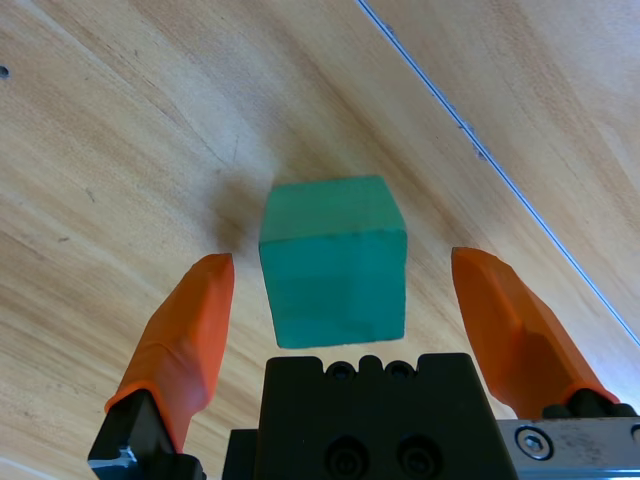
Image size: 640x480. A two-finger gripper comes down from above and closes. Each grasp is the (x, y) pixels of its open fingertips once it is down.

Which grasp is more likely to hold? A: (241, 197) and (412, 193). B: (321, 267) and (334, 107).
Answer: A

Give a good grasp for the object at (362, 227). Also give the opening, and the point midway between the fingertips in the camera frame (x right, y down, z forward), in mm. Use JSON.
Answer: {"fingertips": [[246, 251], [420, 234]], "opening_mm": 62, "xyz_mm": [5, 0, 139]}

